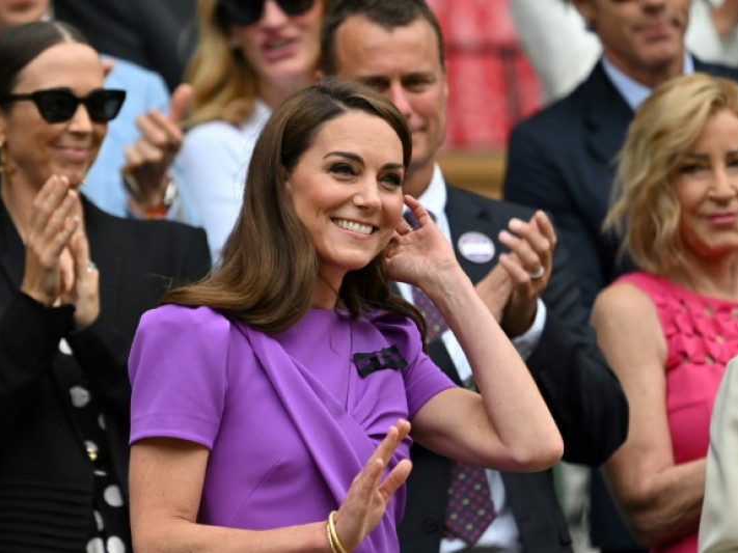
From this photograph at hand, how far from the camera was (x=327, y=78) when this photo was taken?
29.1 ft

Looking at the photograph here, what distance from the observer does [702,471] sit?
34.9 ft

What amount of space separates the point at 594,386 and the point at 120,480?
131 centimetres

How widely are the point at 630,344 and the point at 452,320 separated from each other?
8.77ft

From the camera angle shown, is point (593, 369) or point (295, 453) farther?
point (593, 369)

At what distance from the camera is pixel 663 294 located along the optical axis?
1148cm

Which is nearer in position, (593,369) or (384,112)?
(384,112)

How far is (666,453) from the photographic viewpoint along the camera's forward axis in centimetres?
1097

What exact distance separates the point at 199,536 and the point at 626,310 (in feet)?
12.6

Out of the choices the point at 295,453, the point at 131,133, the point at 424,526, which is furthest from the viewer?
the point at 131,133

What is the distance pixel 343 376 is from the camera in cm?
829

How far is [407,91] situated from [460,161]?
9.96m

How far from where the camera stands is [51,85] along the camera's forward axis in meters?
10.9

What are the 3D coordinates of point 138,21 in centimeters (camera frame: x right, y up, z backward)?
(-91, 101, -1547)

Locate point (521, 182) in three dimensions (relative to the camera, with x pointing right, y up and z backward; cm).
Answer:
(51, 32, -1309)

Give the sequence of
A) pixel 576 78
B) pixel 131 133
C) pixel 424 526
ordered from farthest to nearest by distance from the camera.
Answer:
pixel 576 78
pixel 131 133
pixel 424 526

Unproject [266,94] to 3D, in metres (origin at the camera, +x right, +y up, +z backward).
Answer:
(-0.35, 0.62, -13.45)

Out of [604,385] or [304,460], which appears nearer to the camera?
[304,460]

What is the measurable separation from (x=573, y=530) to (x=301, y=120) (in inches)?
249

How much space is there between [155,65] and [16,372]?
5744 millimetres

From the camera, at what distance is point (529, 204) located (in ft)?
42.6

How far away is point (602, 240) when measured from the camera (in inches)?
498

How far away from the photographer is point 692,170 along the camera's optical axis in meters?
11.8
